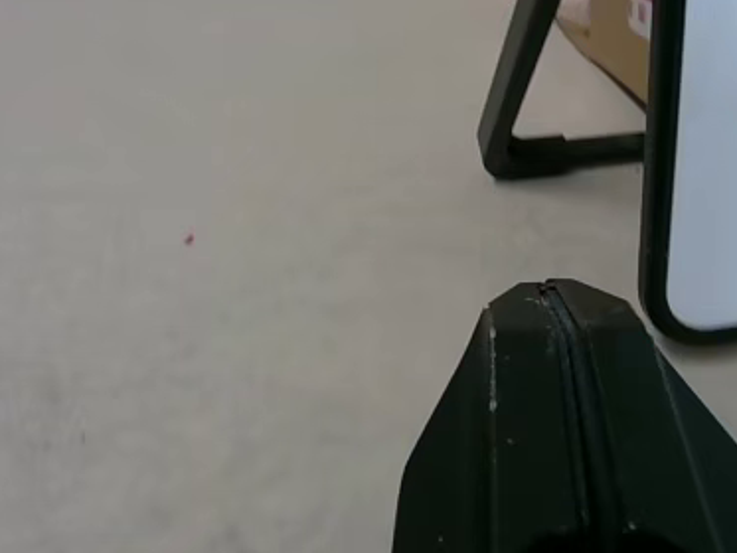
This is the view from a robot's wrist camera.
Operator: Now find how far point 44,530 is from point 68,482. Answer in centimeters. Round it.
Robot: Roughly 1 centimetre in a straight line.
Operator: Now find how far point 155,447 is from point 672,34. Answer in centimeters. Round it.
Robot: Roughly 12 centimetres in a straight line.
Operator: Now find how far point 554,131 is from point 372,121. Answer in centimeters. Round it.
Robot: Roughly 6 centimetres in a straight line.
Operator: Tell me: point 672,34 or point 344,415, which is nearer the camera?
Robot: That would be point 672,34.
